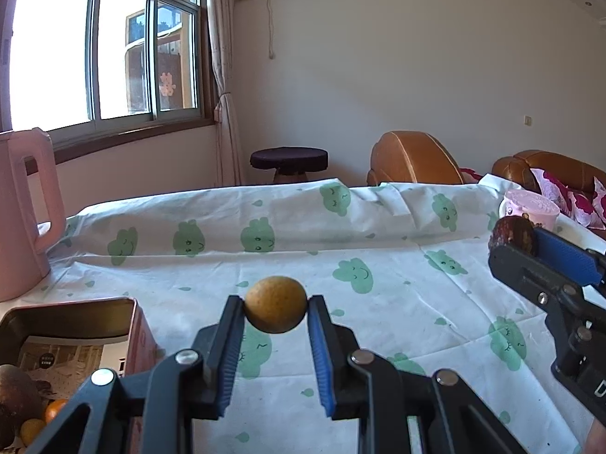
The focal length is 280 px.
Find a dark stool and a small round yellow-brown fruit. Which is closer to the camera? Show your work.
Dark stool: at (292, 161), depth ~ 196.2 cm
Small round yellow-brown fruit: at (276, 301), depth ~ 11.1 cm
Depths: 11.1 < 196.2
Closer to the camera: small round yellow-brown fruit
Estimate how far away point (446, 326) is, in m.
0.213
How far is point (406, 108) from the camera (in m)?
2.089
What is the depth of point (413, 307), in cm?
24.3
